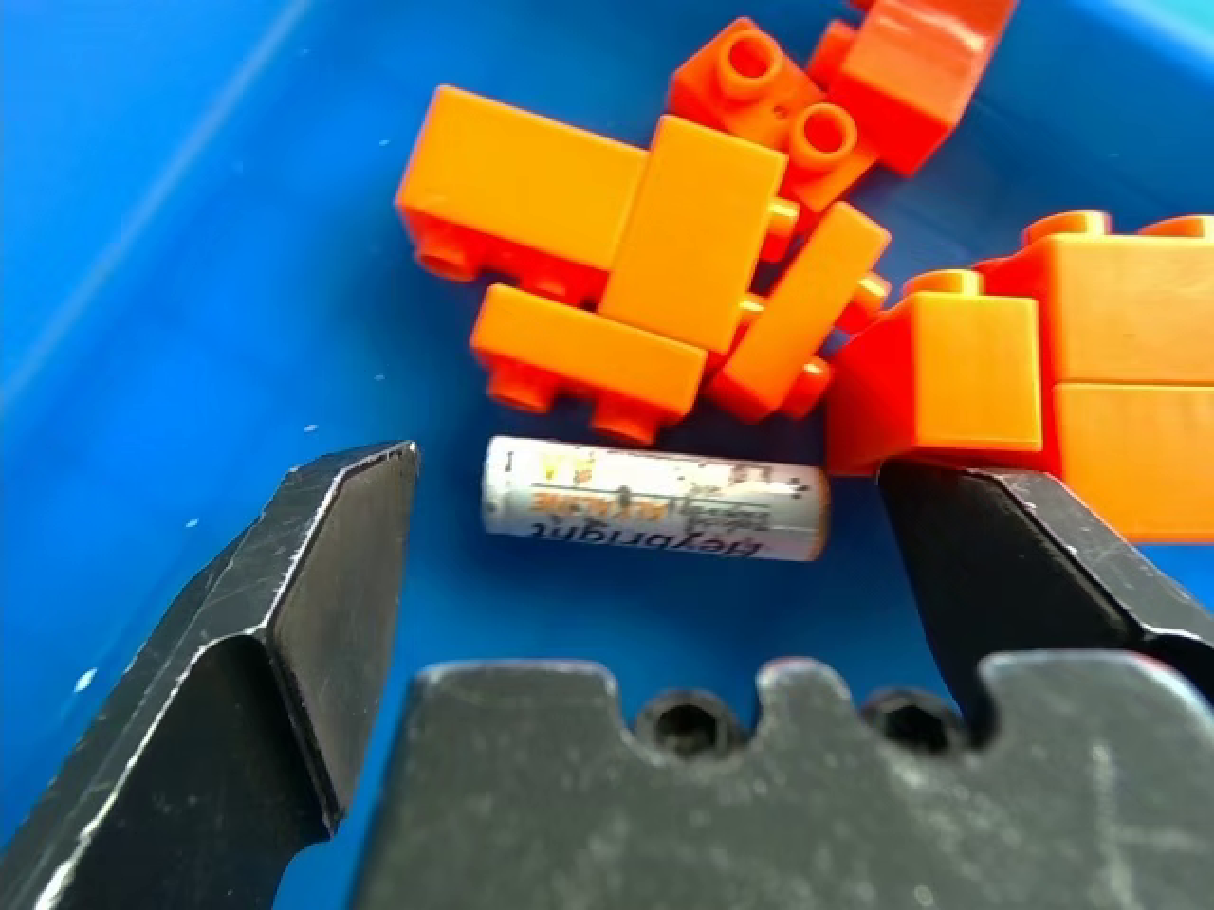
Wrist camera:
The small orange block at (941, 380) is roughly 1 in across.
